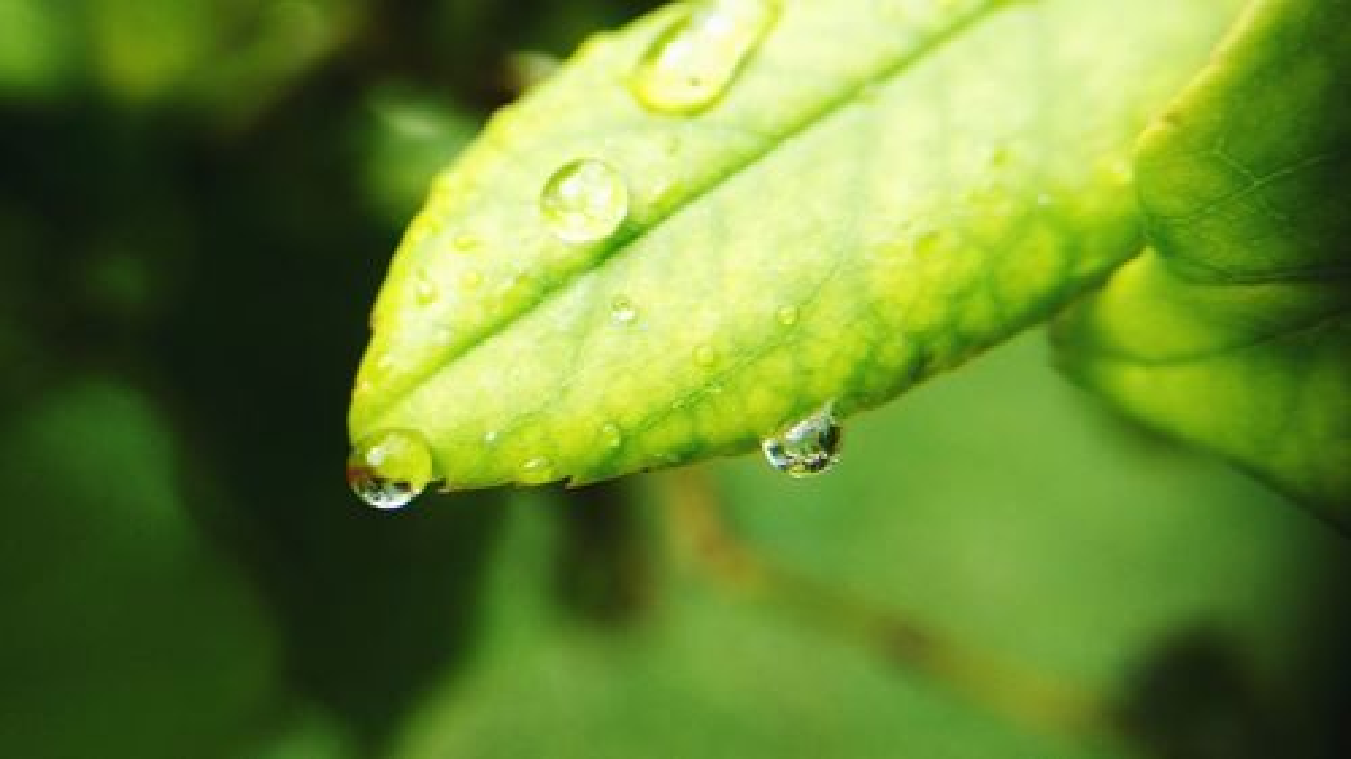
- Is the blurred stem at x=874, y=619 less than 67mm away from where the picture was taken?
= No.
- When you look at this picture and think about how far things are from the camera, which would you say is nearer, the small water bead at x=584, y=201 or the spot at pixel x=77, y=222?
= small water bead at x=584, y=201
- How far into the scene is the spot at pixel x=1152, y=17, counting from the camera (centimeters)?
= 9.6
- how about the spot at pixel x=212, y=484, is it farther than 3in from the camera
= Yes.
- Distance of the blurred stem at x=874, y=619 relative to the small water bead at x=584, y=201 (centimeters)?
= 7.7
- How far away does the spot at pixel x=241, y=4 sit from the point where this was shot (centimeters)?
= 12.4
